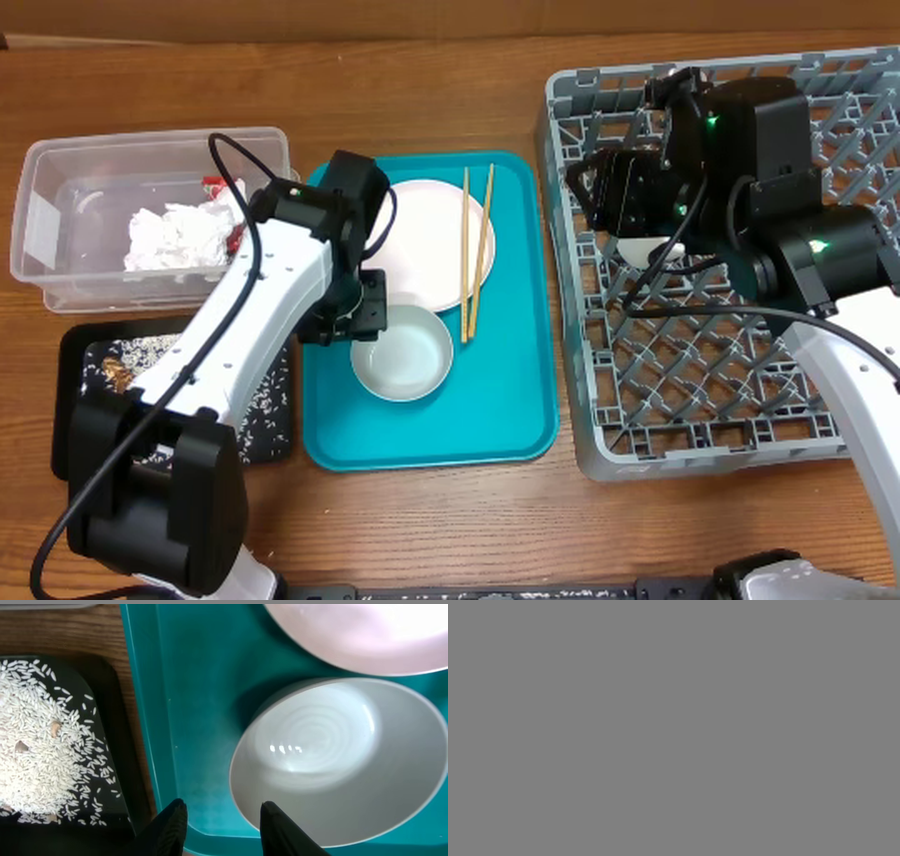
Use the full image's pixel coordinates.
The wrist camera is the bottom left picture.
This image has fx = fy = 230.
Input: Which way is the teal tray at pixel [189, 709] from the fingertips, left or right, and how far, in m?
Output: left: 0.025 m
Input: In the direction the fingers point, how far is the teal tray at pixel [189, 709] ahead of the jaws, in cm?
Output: 8.6 cm
